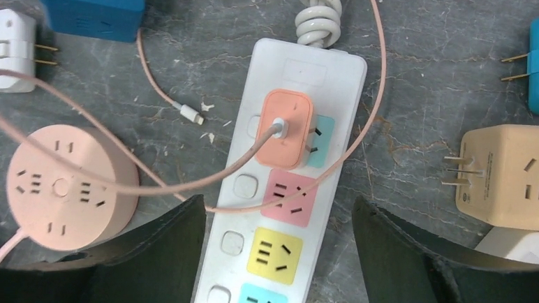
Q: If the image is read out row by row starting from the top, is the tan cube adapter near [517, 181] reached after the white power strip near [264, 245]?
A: no
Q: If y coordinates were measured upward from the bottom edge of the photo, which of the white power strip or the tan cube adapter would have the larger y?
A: the tan cube adapter
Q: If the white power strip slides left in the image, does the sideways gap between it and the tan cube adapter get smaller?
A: no
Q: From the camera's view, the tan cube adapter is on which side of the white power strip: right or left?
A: right
